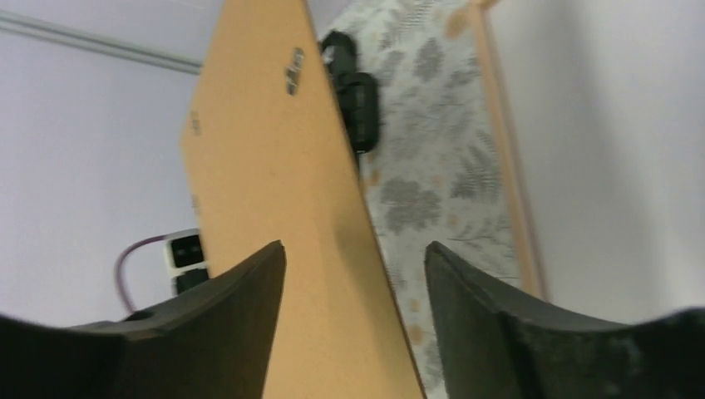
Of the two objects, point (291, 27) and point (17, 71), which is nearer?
point (291, 27)

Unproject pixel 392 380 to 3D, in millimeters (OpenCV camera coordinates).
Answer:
(15, 73, 148)

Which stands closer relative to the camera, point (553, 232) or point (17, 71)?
point (553, 232)

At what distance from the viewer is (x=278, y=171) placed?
0.206m

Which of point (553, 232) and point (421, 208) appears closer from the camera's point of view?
point (553, 232)

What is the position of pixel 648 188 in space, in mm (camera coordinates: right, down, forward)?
(230, -12, 281)

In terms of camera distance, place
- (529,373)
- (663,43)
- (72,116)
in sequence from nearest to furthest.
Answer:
(529,373), (663,43), (72,116)

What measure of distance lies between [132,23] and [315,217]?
2.642 ft

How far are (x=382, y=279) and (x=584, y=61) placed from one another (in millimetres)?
314

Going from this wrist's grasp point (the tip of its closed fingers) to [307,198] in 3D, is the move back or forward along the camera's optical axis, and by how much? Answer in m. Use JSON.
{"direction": "forward", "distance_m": 0.032}

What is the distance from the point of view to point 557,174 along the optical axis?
341 mm

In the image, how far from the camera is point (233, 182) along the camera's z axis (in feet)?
0.904

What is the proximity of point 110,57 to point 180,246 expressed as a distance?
2.068 ft

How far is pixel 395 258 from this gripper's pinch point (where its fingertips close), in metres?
0.399

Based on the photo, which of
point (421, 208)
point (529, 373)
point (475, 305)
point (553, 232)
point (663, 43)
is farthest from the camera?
point (421, 208)

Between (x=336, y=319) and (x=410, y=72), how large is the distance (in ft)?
1.460

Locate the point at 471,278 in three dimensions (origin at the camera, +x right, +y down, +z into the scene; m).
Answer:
(0.032, 0.021, 0.099)

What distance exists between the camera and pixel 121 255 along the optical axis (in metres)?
0.782

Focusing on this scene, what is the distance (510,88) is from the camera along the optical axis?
0.389 meters

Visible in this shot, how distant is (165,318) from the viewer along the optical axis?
0.232 ft

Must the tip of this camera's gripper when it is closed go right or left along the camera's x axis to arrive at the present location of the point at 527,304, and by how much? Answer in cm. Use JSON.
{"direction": "right", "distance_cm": 3.9}

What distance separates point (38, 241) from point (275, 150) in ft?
2.569

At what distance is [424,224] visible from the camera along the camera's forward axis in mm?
490

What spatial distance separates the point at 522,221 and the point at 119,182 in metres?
0.821

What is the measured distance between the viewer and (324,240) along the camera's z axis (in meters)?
0.174

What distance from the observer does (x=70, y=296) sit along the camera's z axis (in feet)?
2.384

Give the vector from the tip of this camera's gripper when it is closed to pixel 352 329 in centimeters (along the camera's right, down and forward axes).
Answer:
(-0.1, 4.0, 1.6)
